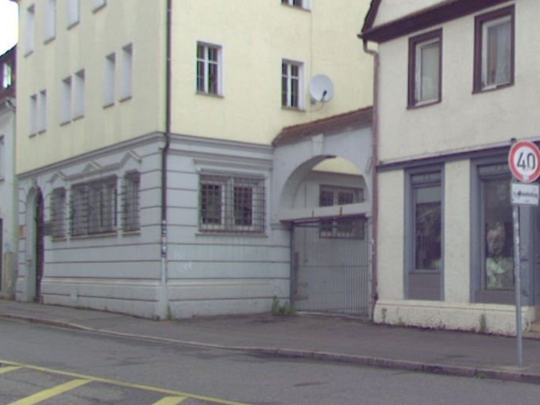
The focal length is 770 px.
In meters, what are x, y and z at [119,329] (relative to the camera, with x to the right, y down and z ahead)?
(-3.41, 2.89, 18.59)

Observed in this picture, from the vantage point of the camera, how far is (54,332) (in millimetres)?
18780

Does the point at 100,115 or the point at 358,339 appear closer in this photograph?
the point at 358,339

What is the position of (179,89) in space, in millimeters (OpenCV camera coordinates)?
(-2163, -2742, 20194)

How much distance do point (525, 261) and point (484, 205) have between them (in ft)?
5.34

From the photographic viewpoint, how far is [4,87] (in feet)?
112

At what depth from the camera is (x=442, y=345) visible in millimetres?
13134

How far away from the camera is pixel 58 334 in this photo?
60.1 ft

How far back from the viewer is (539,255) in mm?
13949

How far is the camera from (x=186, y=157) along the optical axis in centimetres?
2035

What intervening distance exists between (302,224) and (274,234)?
83 centimetres

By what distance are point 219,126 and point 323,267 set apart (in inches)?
193

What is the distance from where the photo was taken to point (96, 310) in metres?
22.7

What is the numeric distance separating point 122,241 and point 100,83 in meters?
4.57

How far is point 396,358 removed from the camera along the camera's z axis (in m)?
11.7

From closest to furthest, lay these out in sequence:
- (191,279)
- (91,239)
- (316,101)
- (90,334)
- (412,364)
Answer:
(412,364), (90,334), (191,279), (316,101), (91,239)

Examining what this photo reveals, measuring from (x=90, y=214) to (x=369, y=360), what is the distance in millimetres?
13866

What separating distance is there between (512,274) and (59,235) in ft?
54.2

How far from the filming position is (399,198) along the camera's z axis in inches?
667

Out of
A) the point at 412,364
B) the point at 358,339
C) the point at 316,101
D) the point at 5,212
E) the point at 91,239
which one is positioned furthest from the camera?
the point at 5,212

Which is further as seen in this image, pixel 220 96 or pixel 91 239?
pixel 91 239

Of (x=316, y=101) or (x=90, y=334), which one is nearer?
(x=90, y=334)

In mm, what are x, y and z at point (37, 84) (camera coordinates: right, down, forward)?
(-7567, -3788, 27846)
